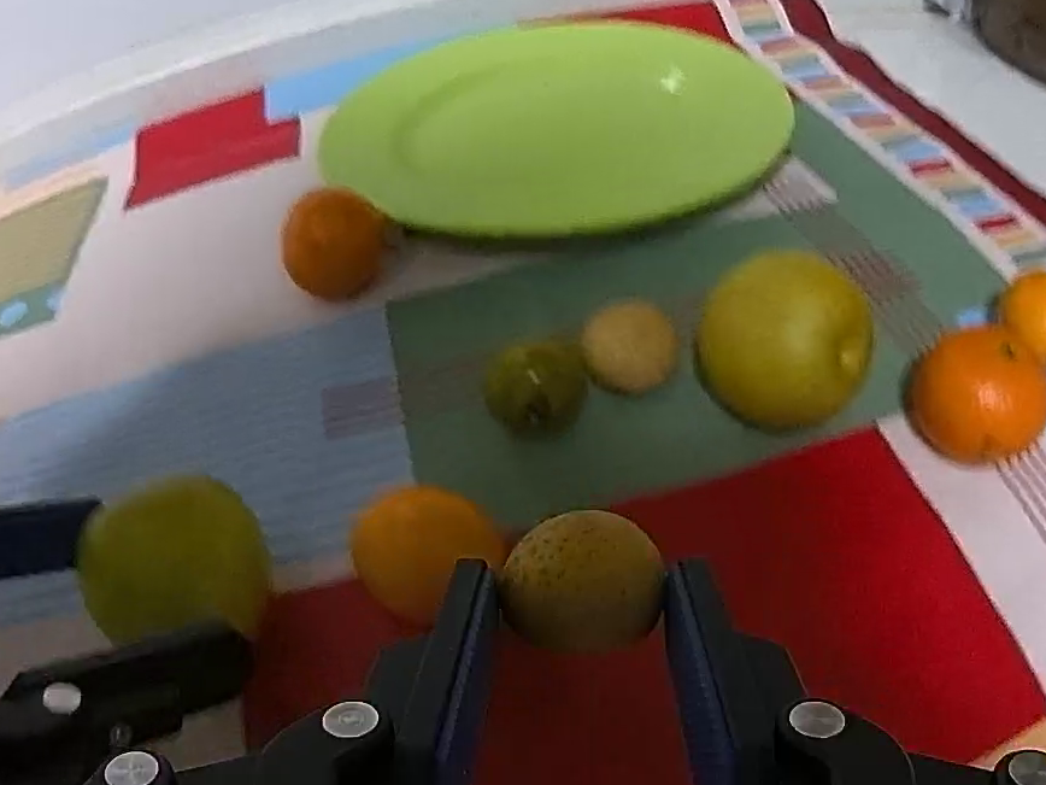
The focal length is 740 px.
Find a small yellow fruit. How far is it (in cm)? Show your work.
Pixel: (580, 585)
Endpoints: (499, 581), (662, 581)
Span in the image = 662 - 499 = 163 px
Physical span ≈ 2.6 cm
Depth = focal length × physical span / span in the image = 740 × 2.6 / 163 = 11.8 cm
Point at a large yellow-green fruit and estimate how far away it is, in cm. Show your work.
Pixel: (787, 329)
Endpoints: (695, 340), (873, 340)
Span in the image = 873 - 695 = 178 px
Physical span ≈ 4.8 cm
Depth = focal length × physical span / span in the image = 740 × 4.8 / 178 = 20.0 cm
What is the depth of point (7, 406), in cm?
23.9
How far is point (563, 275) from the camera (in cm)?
26.7
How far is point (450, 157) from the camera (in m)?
0.33
